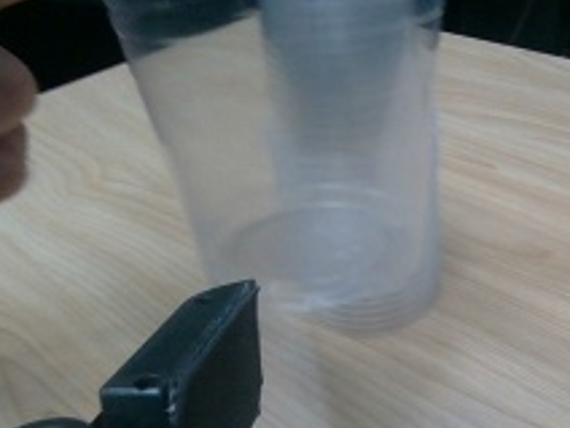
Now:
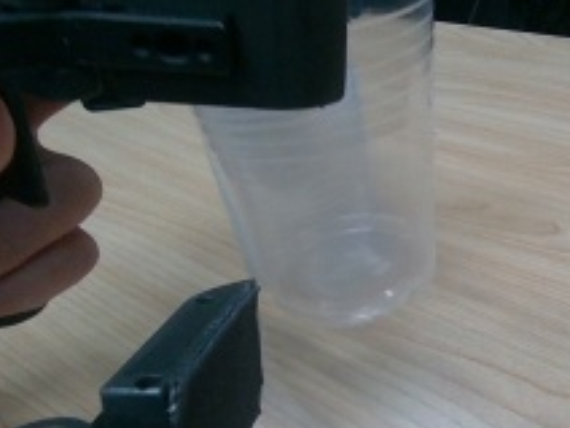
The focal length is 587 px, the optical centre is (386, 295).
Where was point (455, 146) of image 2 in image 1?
[516, 184]
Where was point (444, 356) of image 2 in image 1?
[504, 419]
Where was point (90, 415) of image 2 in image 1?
out of view
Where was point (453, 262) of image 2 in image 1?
[513, 314]
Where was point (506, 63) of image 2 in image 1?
[569, 95]
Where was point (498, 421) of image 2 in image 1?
out of view
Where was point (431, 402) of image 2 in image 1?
out of view
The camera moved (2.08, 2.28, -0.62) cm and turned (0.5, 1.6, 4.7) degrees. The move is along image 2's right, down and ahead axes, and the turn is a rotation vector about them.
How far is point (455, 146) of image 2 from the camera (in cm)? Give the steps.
In image 1: (516, 184)
Lens distortion: small
Corrected for the turn = (516, 184) rotated by (-0.5, -1.6, -4.7) degrees = (489, 180)
Parallax in x = 489 − 455 = 34 px
Pixels from centre = 489 − 386 = 103 px
Depth = (focal length × move right − pixels from centre × move ahead) / parallax = (587 × 2.08 − 103 × (-0.62)) / 34 = (1220.96 − (-63.86)) / 34 = 1284.82 / 34 = 37.8 cm
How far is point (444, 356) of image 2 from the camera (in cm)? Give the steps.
In image 1: (504, 419)
Lens distortion: small
Corrected for the turn = (504, 419) rotated by (-0.5, -1.6, -4.7) degrees = (497, 414)
Parallax in y = 414 − 356 = 58 px
Pixels from centre = 414 − 295 = 119 px
Depth = (focal length × move down − pixels from centre × move ahead) / parallax = (587 × 2.28 − 119 × (-0.62)) / 58 = (1338.36 − (-73.78)) / 58 = 1412.14 / 58 = 24.3 cm
